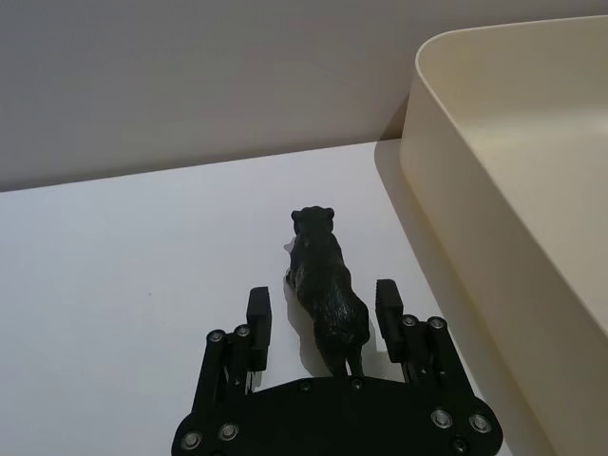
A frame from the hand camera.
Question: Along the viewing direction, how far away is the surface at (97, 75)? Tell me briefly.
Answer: The surface at (97, 75) sits 0.188m from the camera.

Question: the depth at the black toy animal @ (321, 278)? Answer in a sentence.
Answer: The image puts the black toy animal @ (321, 278) at a depth of 0.170m.

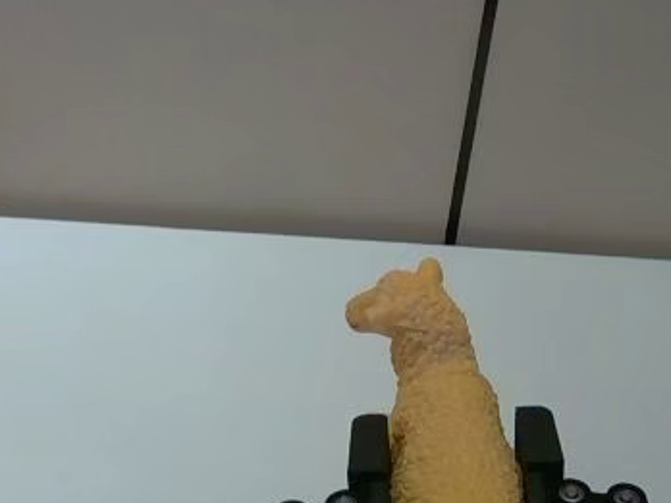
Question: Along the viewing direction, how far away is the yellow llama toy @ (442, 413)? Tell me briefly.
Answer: The yellow llama toy @ (442, 413) sits 0.160m from the camera.

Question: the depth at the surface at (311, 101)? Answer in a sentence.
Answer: The image puts the surface at (311, 101) at a depth of 0.290m.

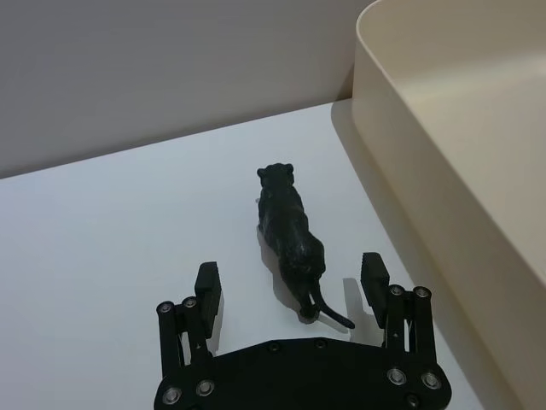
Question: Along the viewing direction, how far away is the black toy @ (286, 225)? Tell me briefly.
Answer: The black toy @ (286, 225) sits 0.173m from the camera.

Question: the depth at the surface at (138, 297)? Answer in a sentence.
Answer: The image puts the surface at (138, 297) at a depth of 0.193m.

